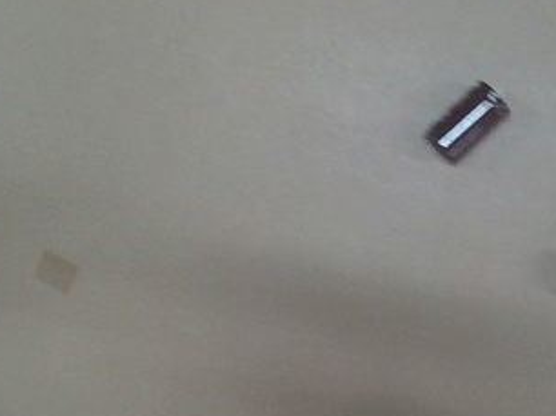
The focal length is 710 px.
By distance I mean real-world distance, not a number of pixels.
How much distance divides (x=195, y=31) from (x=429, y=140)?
0.183 meters

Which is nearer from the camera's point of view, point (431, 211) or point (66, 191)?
point (431, 211)

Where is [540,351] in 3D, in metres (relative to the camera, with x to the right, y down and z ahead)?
(0.187, 0.102, 0.478)

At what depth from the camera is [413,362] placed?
1.624 ft

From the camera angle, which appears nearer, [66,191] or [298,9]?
[298,9]

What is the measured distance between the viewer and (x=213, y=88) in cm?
51.6

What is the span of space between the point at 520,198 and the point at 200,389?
0.272 m

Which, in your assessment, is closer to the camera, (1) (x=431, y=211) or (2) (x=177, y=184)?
(1) (x=431, y=211)

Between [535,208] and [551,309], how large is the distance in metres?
0.073

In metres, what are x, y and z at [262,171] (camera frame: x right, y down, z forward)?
(-0.010, -0.025, 0.511)

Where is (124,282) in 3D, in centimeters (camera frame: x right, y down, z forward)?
(-11.2, 5.6, 53.3)

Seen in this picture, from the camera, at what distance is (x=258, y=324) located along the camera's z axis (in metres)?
0.515

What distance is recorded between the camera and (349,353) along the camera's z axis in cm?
50.4

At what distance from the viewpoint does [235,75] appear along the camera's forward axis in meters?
0.513

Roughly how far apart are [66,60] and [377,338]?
0.986ft

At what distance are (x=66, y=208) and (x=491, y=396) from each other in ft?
1.119

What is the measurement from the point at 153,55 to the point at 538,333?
33.8cm

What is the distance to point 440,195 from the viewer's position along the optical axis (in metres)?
0.488

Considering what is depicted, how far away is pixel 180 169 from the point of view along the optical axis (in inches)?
20.56

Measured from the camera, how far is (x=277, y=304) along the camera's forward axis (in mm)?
512

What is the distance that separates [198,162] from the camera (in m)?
0.520
